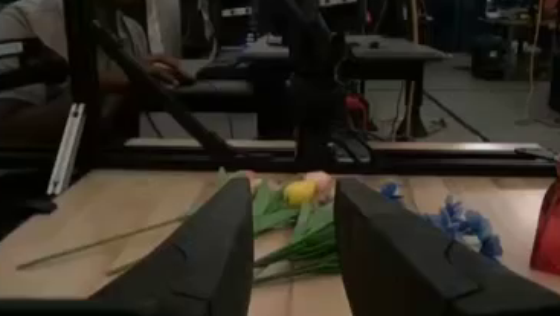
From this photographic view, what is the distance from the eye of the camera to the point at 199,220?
83 mm

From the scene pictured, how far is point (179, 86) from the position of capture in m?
1.146

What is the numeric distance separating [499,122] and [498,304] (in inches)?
170.50

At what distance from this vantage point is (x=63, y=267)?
50.2 cm

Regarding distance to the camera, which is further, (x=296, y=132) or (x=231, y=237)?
(x=296, y=132)

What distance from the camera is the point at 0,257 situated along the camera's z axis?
52.0 cm

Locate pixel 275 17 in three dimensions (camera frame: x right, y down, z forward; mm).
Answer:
(-6, -166, 575)

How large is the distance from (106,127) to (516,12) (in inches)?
208.60

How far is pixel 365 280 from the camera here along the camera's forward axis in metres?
0.088

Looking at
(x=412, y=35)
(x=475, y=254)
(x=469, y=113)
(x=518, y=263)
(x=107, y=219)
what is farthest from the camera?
(x=469, y=113)

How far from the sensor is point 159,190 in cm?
70.2

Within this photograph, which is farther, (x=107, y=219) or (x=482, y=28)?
(x=482, y=28)

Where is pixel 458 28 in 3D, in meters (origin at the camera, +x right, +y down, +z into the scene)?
(1.907, -1.398, 5.337)

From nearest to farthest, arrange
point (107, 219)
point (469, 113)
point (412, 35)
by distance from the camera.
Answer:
point (107, 219)
point (412, 35)
point (469, 113)

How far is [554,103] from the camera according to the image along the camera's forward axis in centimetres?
431.5

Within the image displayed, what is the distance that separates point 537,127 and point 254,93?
3430mm

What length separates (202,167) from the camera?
2.556 ft

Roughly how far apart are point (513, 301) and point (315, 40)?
2.074 ft

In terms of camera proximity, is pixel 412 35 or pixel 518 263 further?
pixel 412 35

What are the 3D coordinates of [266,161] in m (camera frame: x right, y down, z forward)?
(-0.023, 0.003, 0.771)

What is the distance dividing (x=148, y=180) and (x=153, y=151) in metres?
0.100

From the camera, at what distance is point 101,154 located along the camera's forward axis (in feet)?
2.596

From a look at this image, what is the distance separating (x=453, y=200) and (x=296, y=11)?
31.4 cm
